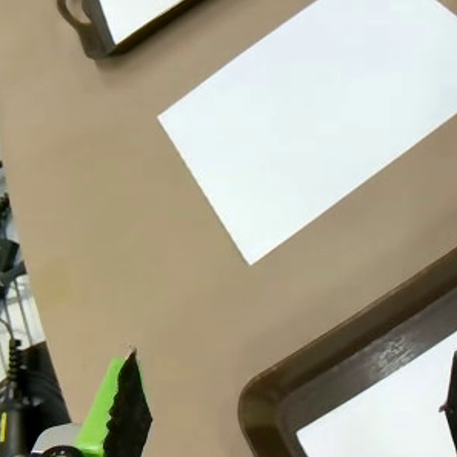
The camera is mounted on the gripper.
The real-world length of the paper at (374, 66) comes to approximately 302 millimeters.
